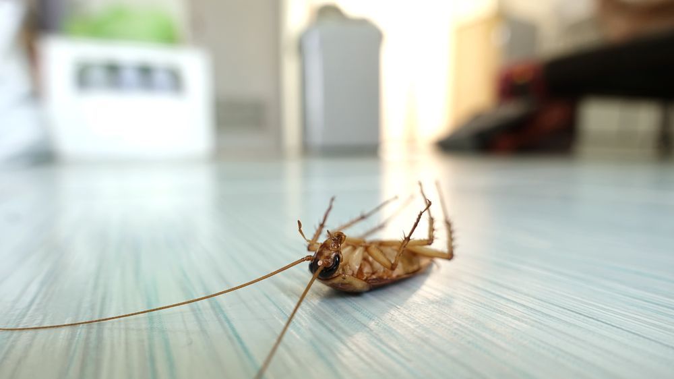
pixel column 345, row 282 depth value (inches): 3
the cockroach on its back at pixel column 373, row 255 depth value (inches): 4
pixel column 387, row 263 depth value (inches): 4
